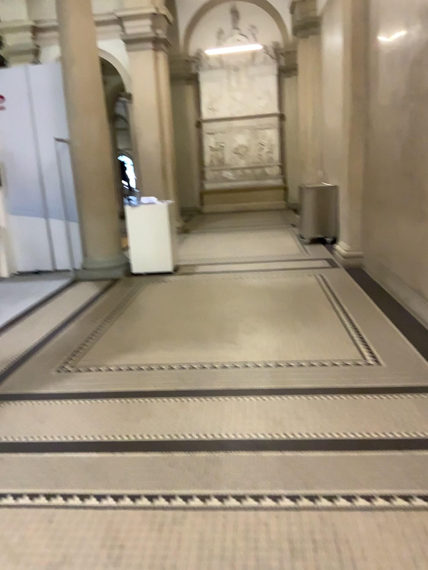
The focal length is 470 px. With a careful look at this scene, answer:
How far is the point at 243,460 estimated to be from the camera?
7.68ft

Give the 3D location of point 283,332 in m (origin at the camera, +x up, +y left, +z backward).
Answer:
(-0.46, -0.61, -4.15)

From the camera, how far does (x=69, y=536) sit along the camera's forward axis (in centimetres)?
197

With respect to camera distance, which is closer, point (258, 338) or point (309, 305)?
point (258, 338)

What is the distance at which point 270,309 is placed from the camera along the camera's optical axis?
472 cm

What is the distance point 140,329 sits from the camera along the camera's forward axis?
14.5 feet

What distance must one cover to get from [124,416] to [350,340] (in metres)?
1.94

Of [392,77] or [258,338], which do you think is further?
[392,77]

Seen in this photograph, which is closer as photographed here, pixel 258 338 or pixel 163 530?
pixel 163 530

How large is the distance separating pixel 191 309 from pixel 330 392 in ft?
6.86

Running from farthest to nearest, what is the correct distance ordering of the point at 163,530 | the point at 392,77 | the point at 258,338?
the point at 392,77
the point at 258,338
the point at 163,530

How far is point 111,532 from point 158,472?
43 cm

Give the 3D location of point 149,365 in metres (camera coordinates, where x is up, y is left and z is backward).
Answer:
(-0.67, 0.49, -3.65)

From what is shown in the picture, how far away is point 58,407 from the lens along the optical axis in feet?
9.97

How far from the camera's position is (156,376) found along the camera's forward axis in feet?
11.3

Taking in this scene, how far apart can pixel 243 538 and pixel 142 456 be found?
79 cm

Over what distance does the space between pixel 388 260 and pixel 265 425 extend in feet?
9.67

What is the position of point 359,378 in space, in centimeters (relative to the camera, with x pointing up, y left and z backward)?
(-67, -98, -319)

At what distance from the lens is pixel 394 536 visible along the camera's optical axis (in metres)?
1.85

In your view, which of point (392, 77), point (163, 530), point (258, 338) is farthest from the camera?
point (392, 77)

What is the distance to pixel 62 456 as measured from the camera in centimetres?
248

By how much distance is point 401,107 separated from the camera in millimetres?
4523

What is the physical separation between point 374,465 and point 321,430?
406mm
